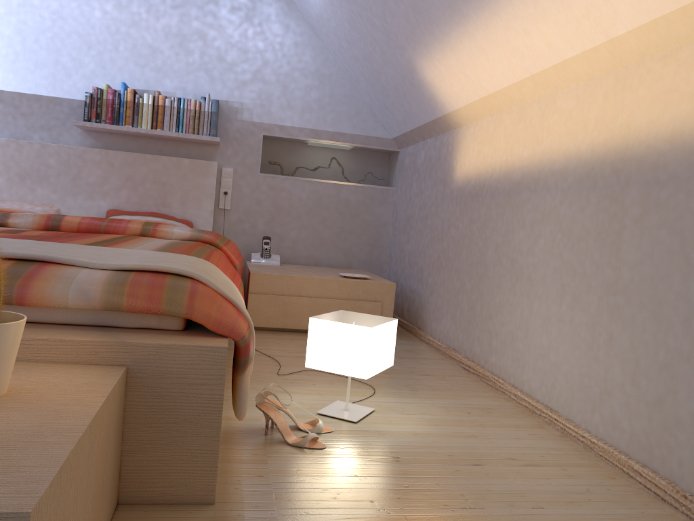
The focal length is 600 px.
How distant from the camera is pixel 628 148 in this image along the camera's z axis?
1.88 meters

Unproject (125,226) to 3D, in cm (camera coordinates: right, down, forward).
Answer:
(-114, -17, 309)

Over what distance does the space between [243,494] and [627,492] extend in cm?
103

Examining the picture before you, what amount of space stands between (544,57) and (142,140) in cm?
284

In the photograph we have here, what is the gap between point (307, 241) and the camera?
4390 millimetres

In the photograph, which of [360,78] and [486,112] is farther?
[360,78]

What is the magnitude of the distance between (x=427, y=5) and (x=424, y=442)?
1.92 metres

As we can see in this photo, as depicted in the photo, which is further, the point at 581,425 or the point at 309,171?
the point at 309,171

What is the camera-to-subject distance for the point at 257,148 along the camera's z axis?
4.27m

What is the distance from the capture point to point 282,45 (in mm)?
4248

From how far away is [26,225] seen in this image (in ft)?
9.75

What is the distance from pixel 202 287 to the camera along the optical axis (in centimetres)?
146

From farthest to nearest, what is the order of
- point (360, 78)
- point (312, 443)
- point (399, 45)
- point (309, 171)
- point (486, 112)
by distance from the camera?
point (309, 171), point (360, 78), point (399, 45), point (486, 112), point (312, 443)

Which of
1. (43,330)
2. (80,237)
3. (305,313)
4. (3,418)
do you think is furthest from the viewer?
(305,313)

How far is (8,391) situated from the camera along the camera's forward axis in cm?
105

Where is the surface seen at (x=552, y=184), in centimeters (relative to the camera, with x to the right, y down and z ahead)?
(79, -29, 231)

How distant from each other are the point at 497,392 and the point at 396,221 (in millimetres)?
2051

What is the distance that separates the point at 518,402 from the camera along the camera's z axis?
2.39 m

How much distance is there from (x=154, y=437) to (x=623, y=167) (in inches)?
62.1

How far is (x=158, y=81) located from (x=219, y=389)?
332 centimetres

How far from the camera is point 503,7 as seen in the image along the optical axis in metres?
2.26

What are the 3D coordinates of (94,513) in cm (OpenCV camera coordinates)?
(-44, 44, 104)

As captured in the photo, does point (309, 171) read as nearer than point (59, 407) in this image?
No
